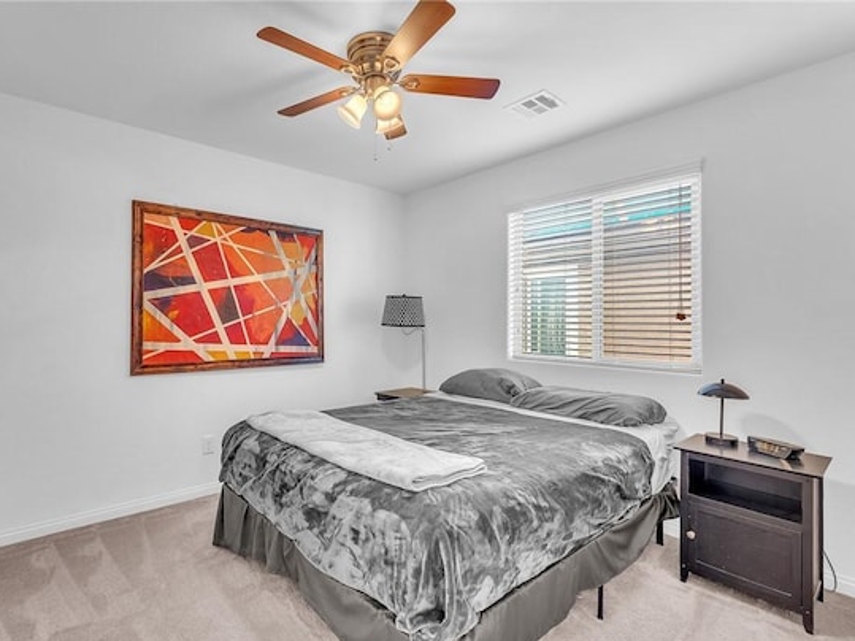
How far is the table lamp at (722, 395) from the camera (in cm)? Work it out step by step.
Opposite edges: (723, 378), (723, 446)
Actual span ≈ 34.2 cm
Apparent span = 446 - 378 = 68 px
Focal length ≈ 460 px
Depth = focal length * actual span / apparent span = 460 * 34.2 / 68 = 231.4 cm
